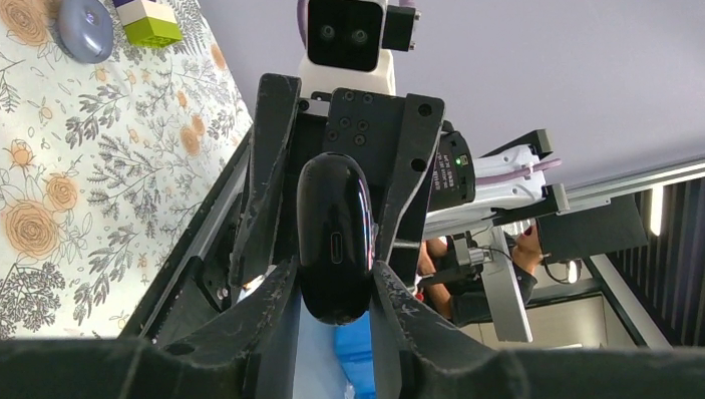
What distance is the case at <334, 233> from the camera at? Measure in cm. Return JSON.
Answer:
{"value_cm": 11.8}
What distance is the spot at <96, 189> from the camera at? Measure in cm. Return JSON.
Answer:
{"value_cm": 36.1}
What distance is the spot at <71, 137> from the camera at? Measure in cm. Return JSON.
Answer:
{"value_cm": 34.9}
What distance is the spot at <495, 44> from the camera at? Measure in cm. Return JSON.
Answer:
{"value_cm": 71.8}
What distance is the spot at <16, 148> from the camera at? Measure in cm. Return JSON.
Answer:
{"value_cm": 29.6}
